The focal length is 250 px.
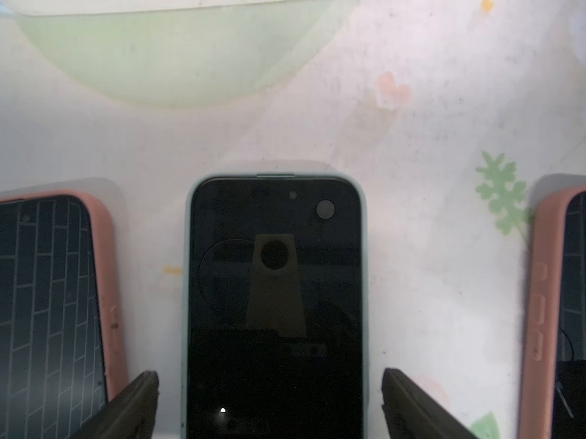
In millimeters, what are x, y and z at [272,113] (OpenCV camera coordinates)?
(-10, -45, 114)

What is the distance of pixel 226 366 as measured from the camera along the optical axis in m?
0.092

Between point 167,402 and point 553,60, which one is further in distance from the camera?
point 553,60

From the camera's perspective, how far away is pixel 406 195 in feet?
0.378

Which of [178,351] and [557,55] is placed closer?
[178,351]

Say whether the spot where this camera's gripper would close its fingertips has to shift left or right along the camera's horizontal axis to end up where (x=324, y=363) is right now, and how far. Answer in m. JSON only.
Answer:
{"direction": "right", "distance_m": 0.021}

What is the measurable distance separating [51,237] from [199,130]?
0.075 meters

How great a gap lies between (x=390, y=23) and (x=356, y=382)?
14.8cm

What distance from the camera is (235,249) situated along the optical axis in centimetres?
9.7

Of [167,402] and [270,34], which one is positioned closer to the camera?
[167,402]

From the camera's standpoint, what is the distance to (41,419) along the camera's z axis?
0.276 ft

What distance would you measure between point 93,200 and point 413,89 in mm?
148

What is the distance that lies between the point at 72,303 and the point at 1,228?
0.144ft

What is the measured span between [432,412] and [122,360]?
0.112 metres

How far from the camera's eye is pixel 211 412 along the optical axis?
89mm

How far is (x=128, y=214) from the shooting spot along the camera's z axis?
0.103 meters

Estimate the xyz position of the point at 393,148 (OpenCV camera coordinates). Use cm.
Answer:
(4.4, -2.9, 11.7)

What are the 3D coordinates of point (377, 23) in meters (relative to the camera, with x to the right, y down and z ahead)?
(0.038, -0.084, 0.123)

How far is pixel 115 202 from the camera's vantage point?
10.3 centimetres

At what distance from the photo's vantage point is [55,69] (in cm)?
10.8

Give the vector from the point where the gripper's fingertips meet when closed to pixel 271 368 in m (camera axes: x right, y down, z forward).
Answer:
(0.000, -0.001, 0.002)

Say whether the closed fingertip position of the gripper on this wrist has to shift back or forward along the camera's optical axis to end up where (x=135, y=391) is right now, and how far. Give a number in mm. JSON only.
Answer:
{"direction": "back", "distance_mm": 20}

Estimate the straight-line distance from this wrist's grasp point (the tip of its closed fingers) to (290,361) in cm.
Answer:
0.9

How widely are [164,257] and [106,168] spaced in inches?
1.83

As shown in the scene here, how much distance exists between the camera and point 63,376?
87mm
